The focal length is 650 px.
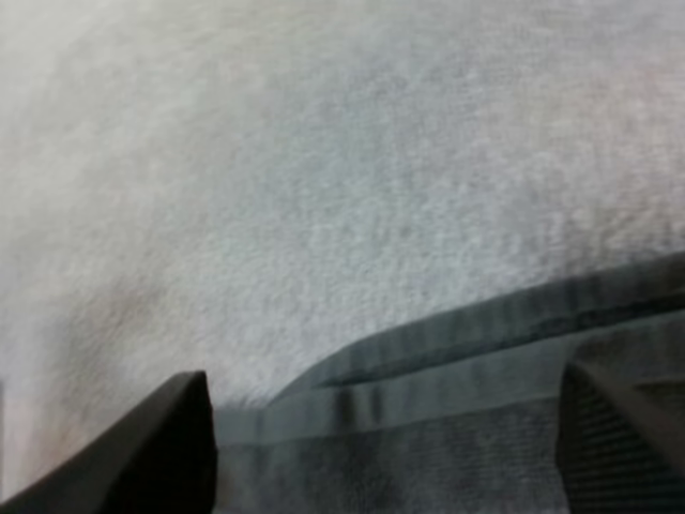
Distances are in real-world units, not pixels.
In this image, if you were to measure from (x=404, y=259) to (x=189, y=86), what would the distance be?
0.181 metres

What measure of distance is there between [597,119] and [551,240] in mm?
38

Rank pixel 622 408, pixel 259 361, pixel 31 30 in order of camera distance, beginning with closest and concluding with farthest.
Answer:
pixel 622 408 < pixel 259 361 < pixel 31 30

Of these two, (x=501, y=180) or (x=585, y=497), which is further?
(x=501, y=180)

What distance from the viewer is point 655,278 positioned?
183 mm

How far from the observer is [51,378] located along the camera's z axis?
46.6cm

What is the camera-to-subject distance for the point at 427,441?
0.229 m

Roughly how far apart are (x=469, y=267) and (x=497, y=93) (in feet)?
0.194

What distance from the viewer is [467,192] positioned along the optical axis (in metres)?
0.228

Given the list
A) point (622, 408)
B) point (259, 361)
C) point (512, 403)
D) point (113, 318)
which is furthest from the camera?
point (113, 318)

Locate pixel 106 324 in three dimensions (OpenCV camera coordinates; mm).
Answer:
(-154, 37, 414)

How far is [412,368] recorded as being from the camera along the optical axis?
240 mm

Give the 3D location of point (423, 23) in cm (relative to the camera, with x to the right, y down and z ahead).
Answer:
(2.7, -9.1, 24.4)

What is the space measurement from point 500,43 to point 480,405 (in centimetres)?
12.1

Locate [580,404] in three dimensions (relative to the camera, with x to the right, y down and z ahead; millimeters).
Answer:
(35, 21, 101)

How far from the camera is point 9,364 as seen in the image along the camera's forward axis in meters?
0.526

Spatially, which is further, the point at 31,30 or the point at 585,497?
the point at 31,30

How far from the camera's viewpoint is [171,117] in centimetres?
36.9

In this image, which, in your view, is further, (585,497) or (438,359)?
(438,359)

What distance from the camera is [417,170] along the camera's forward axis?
0.799 ft

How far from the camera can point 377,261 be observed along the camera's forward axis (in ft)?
0.841

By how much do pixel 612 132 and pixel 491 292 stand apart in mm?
62

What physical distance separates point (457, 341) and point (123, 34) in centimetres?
31.0
